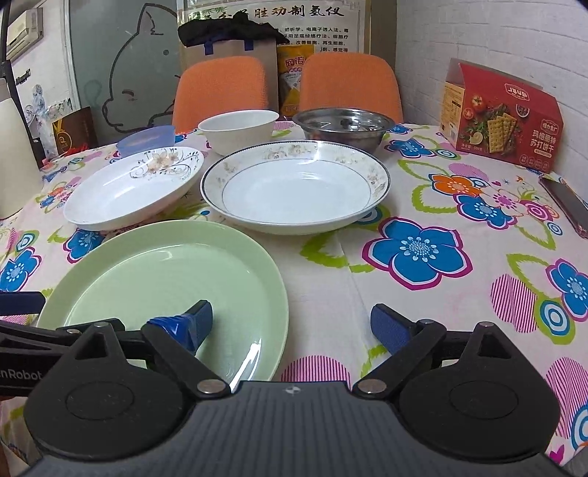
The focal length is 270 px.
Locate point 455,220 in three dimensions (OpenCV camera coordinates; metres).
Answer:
(0.158, -0.019, 0.238)

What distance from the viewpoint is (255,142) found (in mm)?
350

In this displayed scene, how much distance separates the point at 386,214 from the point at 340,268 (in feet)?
0.283

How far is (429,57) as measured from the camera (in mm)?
796

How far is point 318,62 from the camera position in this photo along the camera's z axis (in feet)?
2.693

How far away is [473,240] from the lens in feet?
0.697

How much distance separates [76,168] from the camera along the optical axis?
424mm

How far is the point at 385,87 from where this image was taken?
2.782 ft

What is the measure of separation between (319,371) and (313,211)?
0.152 metres

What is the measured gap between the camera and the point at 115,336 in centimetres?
7.1

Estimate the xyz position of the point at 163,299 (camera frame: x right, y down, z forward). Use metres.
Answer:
(-0.092, 0.042, 0.175)

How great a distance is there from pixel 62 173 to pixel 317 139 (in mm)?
523

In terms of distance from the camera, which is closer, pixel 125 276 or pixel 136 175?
pixel 125 276

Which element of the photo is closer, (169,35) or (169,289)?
(169,289)

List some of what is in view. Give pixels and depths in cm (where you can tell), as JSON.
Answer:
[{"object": "red cracker box", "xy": [501, 117], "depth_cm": 33.0}, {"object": "steel bowl", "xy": [343, 126]}]

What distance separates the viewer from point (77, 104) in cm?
122.9

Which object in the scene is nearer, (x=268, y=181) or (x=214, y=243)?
(x=214, y=243)

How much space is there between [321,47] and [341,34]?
0.425ft
